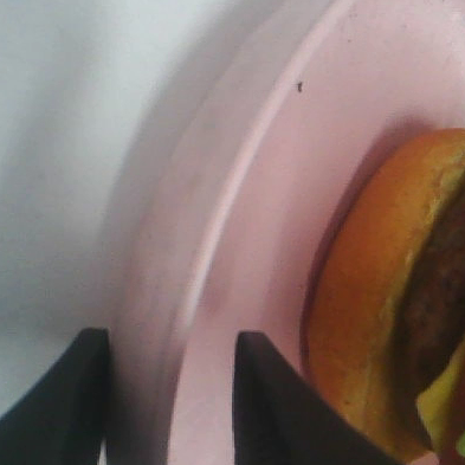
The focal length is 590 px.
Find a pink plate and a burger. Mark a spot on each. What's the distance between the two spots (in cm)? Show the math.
Pink plate: at (431, 43), depth ≈ 17.0 cm
Burger: at (428, 327), depth ≈ 14.0 cm
Offset in the image plane ≈ 7.7 cm
Depth offset = 17.0 - 14.0 = 3.0 cm
Distance = √(offset in the image plane² + depth offset²) = √(7.7² + 3.0²) = 8.3 cm
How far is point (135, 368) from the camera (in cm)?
10.2
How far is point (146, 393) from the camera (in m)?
0.10
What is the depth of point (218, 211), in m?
0.10
